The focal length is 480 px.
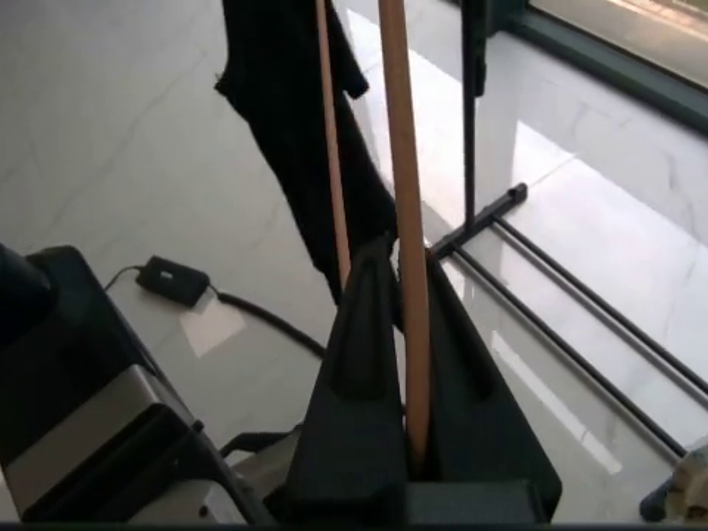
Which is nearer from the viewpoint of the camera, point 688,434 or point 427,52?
point 688,434

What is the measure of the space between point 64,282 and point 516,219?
1074 mm

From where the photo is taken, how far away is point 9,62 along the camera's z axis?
7.066 feet

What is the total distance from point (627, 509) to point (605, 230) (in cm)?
63.6

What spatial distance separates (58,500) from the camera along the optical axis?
37.5 cm

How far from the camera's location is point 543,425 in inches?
39.39

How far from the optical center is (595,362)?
40.88 inches

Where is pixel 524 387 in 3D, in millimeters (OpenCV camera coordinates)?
(378, 269, 1049)

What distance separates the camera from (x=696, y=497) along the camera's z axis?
1.811 ft

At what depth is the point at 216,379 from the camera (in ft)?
3.862

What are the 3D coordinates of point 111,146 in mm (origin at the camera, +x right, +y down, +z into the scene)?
(-872, -427, 1694)

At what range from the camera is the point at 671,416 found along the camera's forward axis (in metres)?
0.951

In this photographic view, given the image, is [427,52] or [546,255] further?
[427,52]

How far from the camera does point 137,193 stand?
5.082 ft

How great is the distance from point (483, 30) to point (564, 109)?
0.732 m

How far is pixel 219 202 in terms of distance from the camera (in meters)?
1.467

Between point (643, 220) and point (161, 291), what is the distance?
128.5 cm

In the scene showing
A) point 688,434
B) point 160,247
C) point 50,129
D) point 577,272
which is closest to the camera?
point 688,434

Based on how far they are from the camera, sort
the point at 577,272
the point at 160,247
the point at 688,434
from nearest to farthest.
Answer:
the point at 688,434 < the point at 577,272 < the point at 160,247

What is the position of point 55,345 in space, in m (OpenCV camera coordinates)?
(-0.289, 0.078, 0.454)

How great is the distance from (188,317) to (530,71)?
50.72 inches

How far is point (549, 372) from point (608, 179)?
22.39 inches

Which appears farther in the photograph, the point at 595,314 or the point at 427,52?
the point at 427,52
